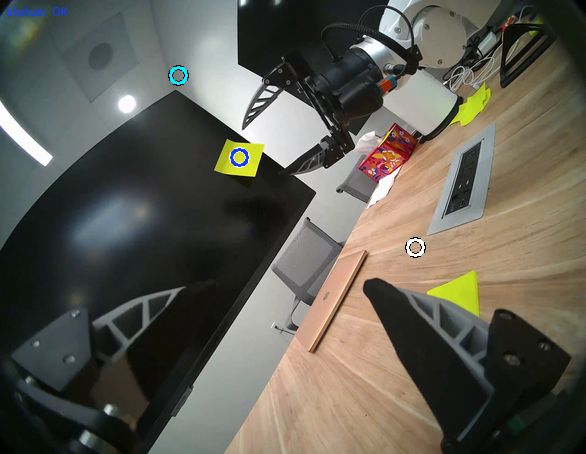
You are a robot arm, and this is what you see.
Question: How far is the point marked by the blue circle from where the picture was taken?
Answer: 15.8 inches.

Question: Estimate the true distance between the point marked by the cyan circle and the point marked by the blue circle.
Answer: 95.4 inches.

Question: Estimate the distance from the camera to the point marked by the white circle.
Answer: 16.2 inches.

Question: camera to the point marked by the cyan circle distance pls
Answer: 80.3 inches.

